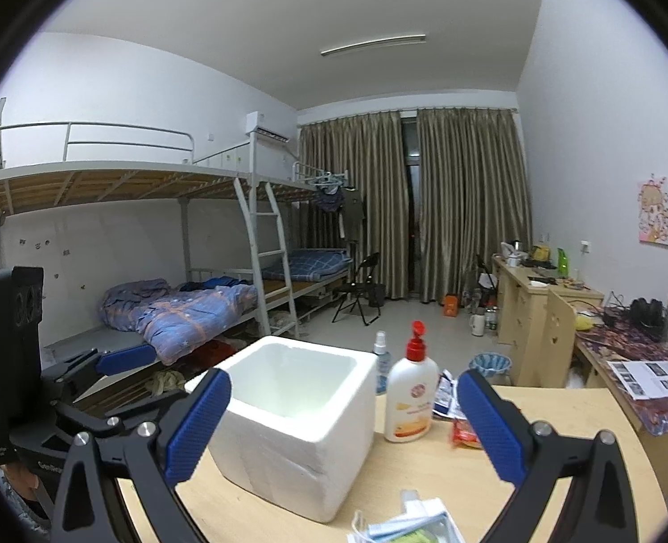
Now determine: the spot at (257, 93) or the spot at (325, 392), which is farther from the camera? The spot at (257, 93) is farther.
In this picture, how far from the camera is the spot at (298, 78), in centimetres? Approximately 296.0 cm.
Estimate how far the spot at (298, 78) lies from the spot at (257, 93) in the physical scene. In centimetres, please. Straight line: 62.4 cm.
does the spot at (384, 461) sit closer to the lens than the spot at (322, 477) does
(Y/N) N
